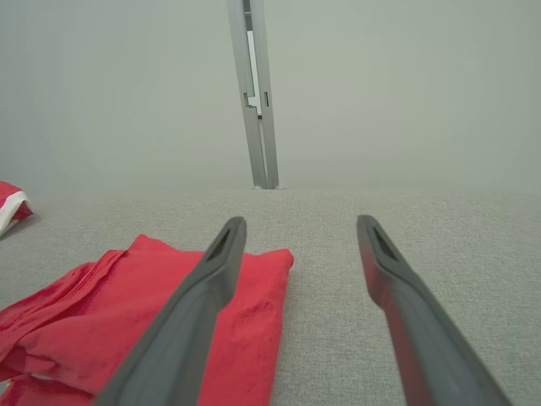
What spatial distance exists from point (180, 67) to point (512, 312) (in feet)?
2.626

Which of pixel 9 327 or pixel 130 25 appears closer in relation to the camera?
pixel 9 327

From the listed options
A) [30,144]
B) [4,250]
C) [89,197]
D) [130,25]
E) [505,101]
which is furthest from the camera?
[30,144]

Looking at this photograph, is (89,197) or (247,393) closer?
(247,393)

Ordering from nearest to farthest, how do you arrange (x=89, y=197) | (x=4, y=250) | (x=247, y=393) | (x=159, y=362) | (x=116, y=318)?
1. (x=159, y=362)
2. (x=247, y=393)
3. (x=116, y=318)
4. (x=4, y=250)
5. (x=89, y=197)

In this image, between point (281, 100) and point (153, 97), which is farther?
point (153, 97)

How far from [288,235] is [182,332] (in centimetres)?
29.4

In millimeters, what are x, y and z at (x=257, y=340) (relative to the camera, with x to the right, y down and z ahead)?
(-9, 100, 202)

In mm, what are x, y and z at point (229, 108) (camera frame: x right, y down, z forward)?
(-108, -251, 750)

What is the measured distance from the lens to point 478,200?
405 mm

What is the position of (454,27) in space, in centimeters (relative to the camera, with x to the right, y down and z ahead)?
(39.9, -38.2, 56.4)

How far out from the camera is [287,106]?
0.718 meters

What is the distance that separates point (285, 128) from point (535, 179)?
0.672m

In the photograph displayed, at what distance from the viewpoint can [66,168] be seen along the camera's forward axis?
3.103 ft

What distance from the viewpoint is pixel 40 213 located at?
1.661 feet

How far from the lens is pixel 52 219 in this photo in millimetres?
481

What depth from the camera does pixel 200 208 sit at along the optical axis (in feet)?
1.489

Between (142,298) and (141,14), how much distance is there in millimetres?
731

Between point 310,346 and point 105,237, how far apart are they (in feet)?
1.049

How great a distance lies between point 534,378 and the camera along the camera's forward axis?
180 millimetres

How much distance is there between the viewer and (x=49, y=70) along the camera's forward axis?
0.797 meters

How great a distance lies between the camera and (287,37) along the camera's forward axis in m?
0.645

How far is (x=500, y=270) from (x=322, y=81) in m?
0.558
